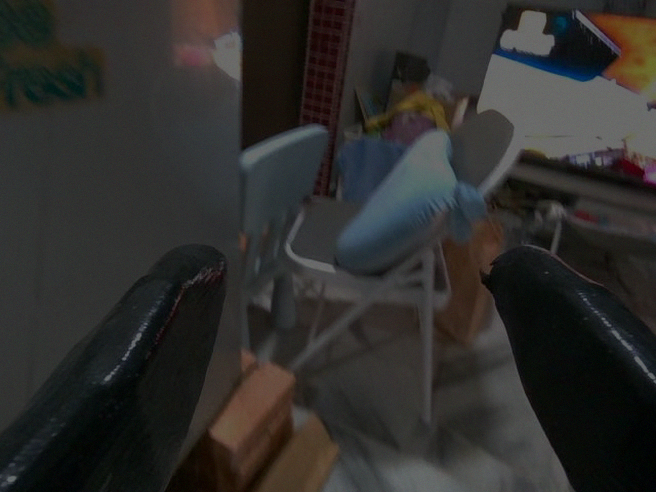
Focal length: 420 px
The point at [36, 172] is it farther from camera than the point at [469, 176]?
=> no
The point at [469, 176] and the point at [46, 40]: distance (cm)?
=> Somewhere around 71 centimeters.
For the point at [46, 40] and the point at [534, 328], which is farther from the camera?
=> The point at [46, 40], by depth.
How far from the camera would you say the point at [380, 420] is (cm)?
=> About 101 centimeters from the camera.
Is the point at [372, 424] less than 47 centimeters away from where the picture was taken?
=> no
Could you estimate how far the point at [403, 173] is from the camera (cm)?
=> 95 centimeters from the camera.
